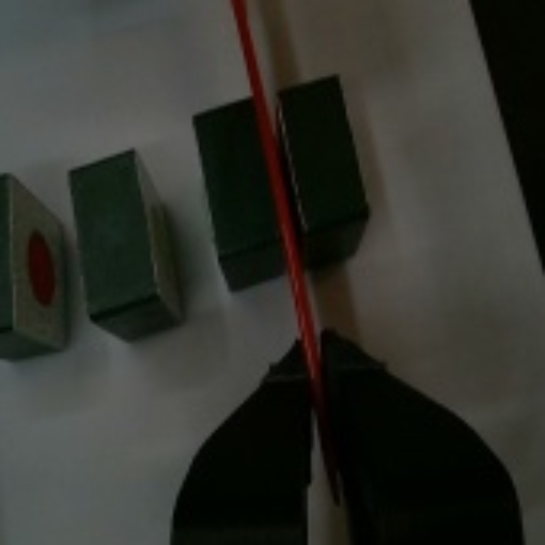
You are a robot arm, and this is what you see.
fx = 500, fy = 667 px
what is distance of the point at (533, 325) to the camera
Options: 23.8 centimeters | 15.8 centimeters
15.8 centimeters
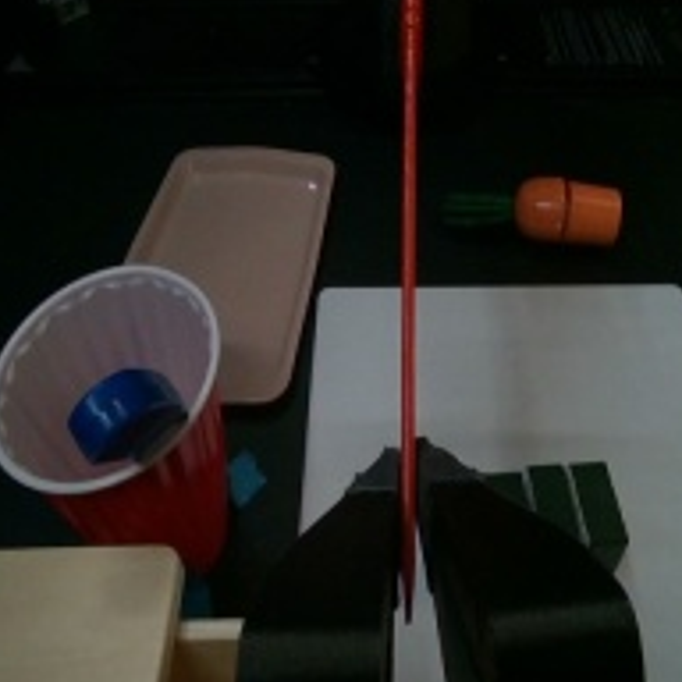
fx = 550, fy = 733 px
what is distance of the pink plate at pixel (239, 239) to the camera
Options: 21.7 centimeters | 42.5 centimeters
42.5 centimeters
